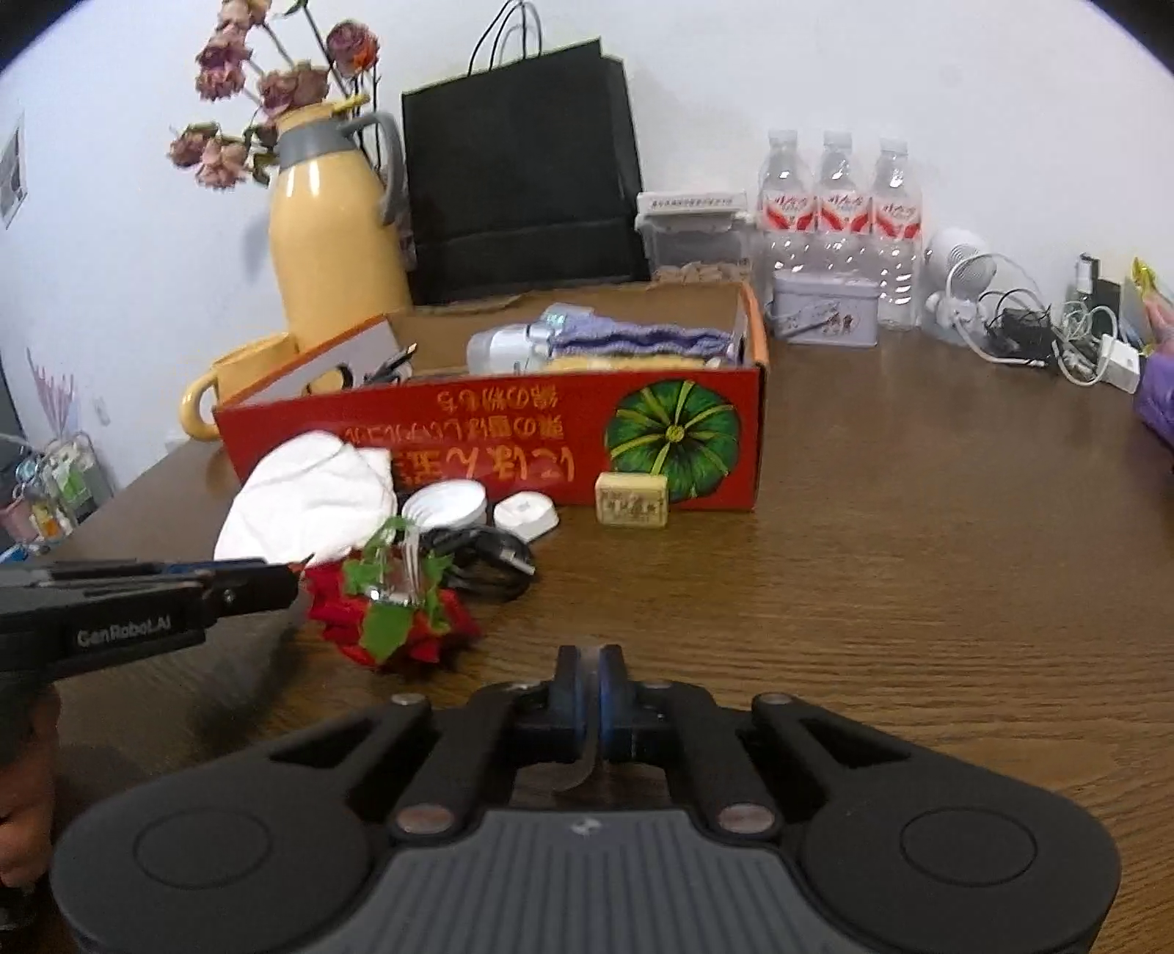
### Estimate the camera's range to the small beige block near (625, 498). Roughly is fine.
242 mm.

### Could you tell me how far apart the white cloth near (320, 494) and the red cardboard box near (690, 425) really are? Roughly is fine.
184 mm.

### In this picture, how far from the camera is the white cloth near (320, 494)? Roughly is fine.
255 mm.

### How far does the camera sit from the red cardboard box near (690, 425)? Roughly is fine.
226 mm.

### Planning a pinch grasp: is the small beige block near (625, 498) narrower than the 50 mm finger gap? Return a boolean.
True

